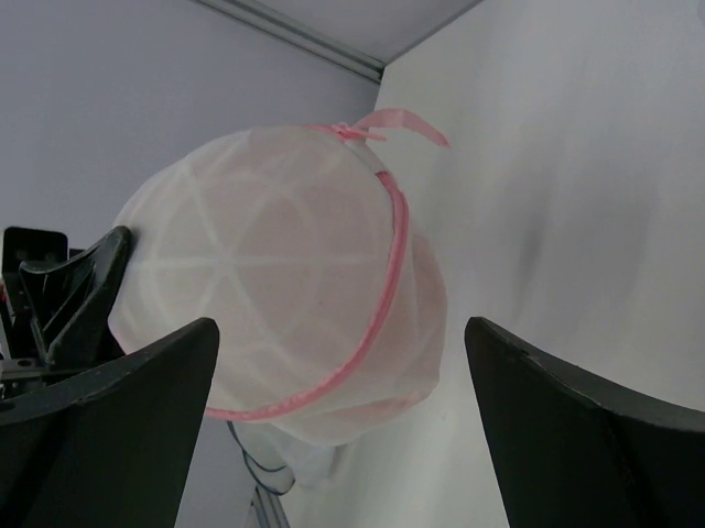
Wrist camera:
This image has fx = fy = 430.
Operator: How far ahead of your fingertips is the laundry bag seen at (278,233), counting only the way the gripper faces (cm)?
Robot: 6.1 cm
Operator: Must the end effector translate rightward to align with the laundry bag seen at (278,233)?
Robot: no
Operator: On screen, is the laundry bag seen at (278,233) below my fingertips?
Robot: no
